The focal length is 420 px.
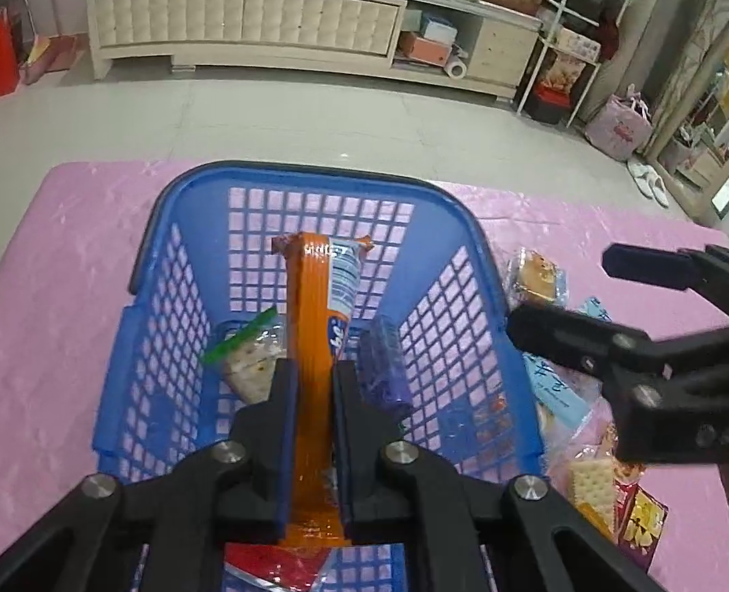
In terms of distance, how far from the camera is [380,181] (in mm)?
232

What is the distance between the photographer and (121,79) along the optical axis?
3.909ft

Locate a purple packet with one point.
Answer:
[384, 367]

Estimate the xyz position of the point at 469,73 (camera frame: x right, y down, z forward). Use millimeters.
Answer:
(446, -876, 1481)

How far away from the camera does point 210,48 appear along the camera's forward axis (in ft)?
3.968

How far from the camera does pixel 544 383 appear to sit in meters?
0.297

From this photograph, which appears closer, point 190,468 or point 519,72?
point 190,468

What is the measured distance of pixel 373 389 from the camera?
10.74 inches

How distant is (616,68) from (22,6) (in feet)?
8.454

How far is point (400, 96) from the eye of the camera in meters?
1.442

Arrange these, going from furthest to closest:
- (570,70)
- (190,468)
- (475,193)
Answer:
(570,70) > (475,193) > (190,468)

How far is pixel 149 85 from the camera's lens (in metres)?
1.193

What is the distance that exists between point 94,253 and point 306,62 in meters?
1.309

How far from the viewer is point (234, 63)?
128.6cm

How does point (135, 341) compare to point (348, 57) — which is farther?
point (348, 57)

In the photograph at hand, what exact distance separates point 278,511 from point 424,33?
5.359 ft

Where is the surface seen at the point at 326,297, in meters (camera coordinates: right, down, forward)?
(-0.012, 0.000, 0.131)

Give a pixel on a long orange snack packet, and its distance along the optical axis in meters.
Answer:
[316, 322], 0.125 meters

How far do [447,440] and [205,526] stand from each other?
19.1 centimetres
